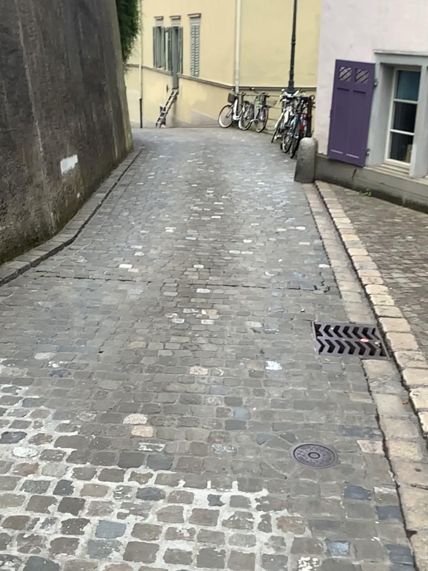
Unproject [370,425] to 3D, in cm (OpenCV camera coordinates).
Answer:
(65, 59, 300)

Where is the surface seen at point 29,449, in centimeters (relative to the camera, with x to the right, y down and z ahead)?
(-69, 61, 272)

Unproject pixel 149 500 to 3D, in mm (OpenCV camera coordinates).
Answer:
(-220, 726, 2438)

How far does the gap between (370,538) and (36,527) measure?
1.05 metres

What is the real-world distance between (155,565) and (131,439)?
760 mm

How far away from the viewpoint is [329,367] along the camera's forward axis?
11.7ft

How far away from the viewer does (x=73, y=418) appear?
9.75ft

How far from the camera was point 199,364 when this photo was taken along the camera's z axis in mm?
3563

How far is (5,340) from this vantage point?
376 centimetres

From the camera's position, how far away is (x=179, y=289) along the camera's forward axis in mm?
4687

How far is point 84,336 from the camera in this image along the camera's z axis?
385cm

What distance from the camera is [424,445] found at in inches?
111

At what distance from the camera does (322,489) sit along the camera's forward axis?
2.53 m

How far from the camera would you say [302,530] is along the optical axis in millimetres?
2307
